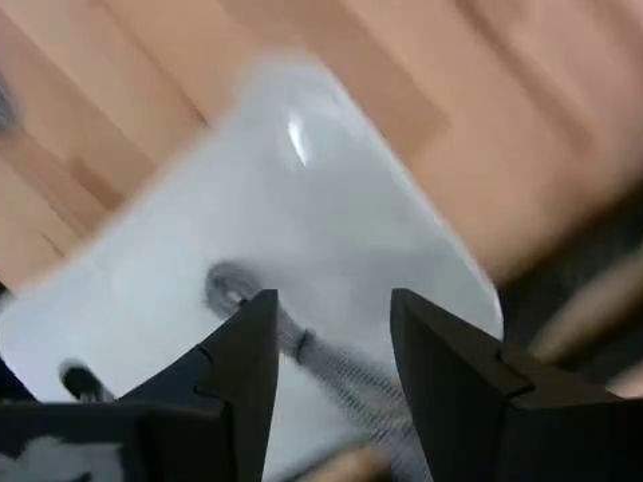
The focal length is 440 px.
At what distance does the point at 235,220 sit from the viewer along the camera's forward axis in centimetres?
24.5

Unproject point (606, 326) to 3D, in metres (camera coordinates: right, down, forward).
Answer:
(0.147, 0.044, 0.230)

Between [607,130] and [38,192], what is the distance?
0.318 meters

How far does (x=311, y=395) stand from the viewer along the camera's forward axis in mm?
243

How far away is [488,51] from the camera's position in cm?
21.0

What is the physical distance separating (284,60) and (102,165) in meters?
0.124

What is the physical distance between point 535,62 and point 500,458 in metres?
0.201

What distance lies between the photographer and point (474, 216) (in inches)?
9.12

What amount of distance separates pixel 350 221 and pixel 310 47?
3.62 inches

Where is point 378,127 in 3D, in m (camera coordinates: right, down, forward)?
(0.029, -0.059, 0.226)

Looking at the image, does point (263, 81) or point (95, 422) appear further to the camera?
point (263, 81)

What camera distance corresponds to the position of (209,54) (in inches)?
8.95

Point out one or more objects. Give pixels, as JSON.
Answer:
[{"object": "grey braided USB cable", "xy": [286, 328]}]

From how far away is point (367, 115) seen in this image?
0.740 ft

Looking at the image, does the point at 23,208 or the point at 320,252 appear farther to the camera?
the point at 23,208

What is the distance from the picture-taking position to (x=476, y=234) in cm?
23.4

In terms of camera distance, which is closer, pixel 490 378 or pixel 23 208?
pixel 490 378

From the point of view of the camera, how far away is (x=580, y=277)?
21.5 centimetres
